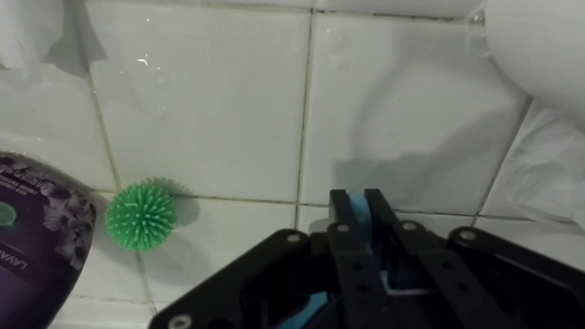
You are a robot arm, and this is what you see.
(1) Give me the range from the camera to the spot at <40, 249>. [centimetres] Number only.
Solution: 18.1
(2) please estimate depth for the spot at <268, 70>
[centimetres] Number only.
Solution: 17.5
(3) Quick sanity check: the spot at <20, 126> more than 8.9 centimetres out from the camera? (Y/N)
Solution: Y
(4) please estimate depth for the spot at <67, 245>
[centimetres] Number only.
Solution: 19.4
